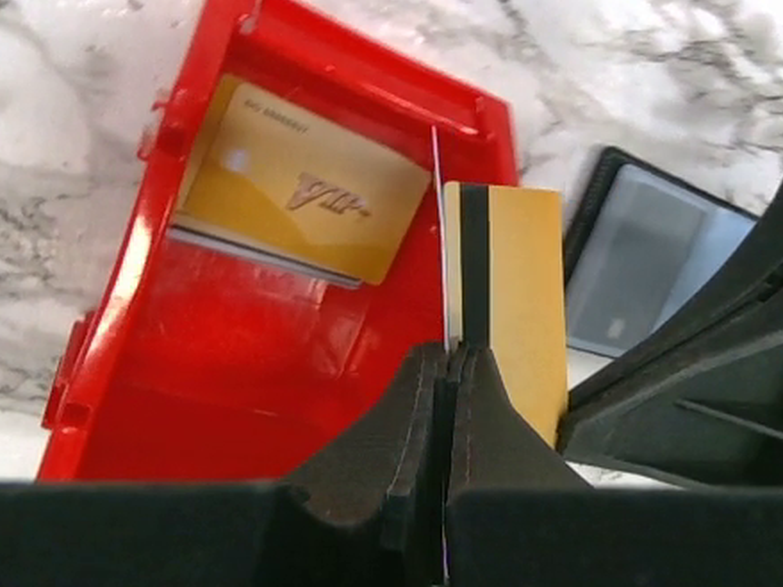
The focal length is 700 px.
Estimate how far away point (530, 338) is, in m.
0.18
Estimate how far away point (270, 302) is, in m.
0.30
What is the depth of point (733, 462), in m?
0.21
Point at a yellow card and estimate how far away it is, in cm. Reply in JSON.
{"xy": [279, 182], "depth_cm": 27.3}
